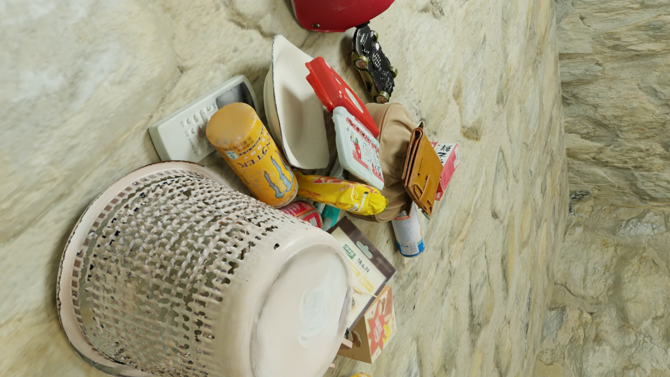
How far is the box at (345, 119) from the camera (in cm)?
67.2
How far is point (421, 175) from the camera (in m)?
0.784
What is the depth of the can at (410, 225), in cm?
95.1
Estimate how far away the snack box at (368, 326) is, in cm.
80.0
